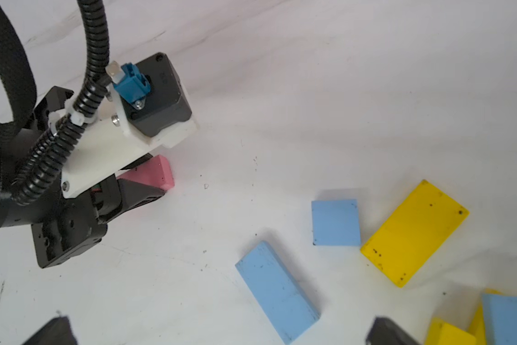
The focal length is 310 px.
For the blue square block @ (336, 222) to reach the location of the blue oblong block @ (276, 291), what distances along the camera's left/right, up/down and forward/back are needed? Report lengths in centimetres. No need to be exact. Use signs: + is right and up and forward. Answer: [-4, -5, 0]
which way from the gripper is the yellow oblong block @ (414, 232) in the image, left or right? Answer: right
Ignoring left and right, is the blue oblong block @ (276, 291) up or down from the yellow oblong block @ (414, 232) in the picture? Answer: down
